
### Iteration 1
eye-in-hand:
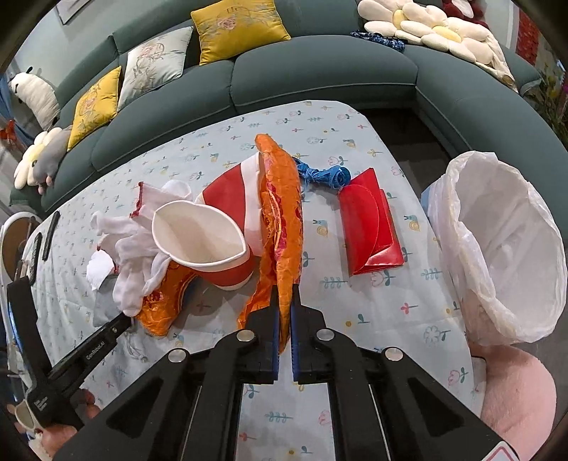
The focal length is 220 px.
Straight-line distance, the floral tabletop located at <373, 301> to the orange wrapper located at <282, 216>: 12.0 cm.

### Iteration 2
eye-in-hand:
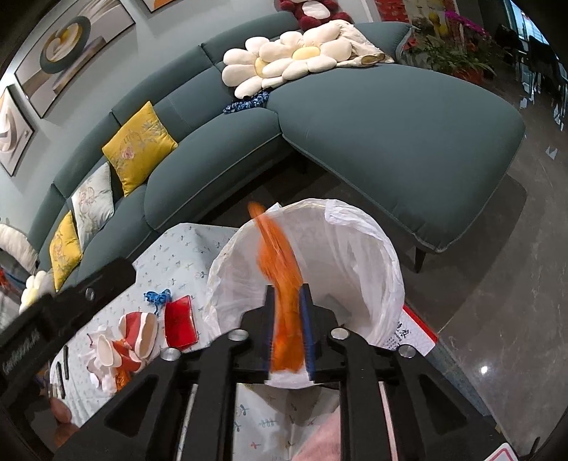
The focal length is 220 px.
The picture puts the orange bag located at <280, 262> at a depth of 12.3 cm.

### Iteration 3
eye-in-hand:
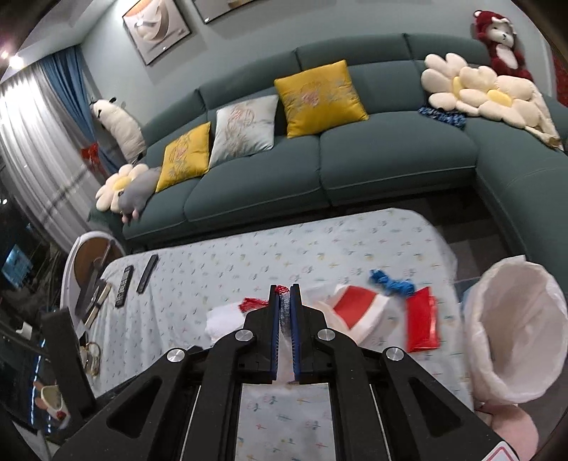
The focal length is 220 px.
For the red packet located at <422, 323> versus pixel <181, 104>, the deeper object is pixel <181, 104>.
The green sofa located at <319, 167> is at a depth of 83.7 cm.
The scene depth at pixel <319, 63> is 98.8 cm.
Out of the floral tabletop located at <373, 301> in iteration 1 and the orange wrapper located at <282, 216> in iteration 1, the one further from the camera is the floral tabletop.

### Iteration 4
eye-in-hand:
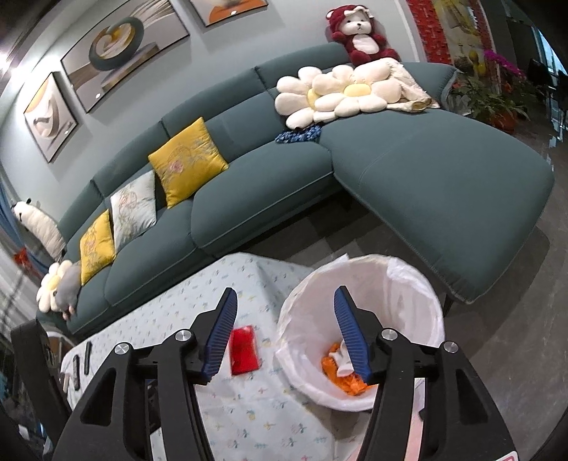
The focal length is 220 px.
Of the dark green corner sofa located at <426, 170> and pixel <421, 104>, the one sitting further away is pixel <421, 104>.
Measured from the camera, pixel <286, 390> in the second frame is 27.4 cm away.
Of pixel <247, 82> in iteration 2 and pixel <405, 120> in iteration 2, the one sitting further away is pixel <247, 82> in iteration 2.

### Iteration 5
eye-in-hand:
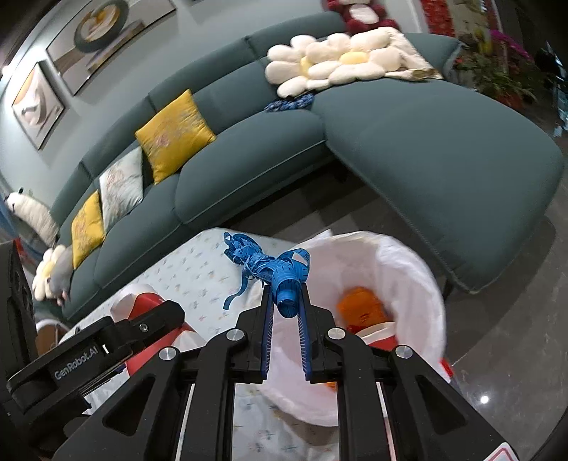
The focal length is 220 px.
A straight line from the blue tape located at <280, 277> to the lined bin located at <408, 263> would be 20.4 cm long.
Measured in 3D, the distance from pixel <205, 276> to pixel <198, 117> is 97.7 cm.
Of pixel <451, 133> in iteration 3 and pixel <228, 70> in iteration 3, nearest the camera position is pixel <451, 133> in iteration 3.
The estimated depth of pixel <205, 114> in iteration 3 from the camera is 130.8 cm.

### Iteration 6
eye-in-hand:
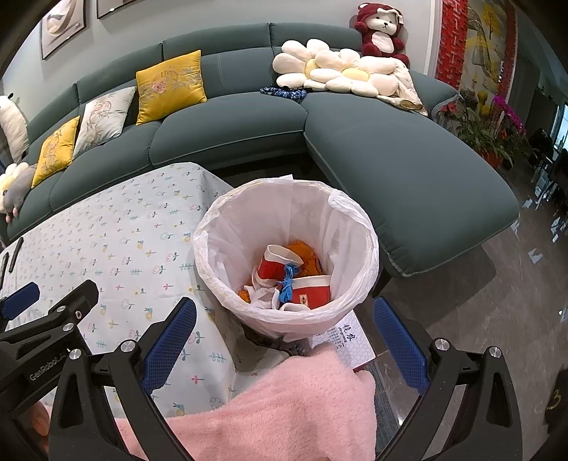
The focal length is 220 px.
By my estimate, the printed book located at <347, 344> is 43.8 cm from the camera.
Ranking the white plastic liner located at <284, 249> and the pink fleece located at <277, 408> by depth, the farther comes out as the white plastic liner.
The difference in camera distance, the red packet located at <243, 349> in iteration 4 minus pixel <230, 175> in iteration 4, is -68.5 cm.
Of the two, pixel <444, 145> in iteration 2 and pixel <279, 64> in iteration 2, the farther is pixel <279, 64> in iteration 2.
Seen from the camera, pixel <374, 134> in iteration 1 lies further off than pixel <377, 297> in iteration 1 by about 9.2 cm.
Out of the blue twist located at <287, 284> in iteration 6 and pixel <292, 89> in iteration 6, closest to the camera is the blue twist located at <287, 284> in iteration 6.
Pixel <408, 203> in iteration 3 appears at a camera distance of 101.8 cm.
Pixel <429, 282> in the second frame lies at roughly 59.6 cm from the camera.
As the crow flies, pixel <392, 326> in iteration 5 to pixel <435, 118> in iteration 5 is 59.1 cm.
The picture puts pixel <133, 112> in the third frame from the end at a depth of 108.3 cm.
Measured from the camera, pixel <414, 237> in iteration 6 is 43.1 cm away.
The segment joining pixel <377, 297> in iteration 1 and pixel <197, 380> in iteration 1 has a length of 16.3 cm.
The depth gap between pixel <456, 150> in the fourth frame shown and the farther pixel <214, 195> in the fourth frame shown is 46.0 cm.
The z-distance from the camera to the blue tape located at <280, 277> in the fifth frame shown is 11.3 cm.
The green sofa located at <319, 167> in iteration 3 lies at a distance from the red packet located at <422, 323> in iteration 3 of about 71.4 cm.
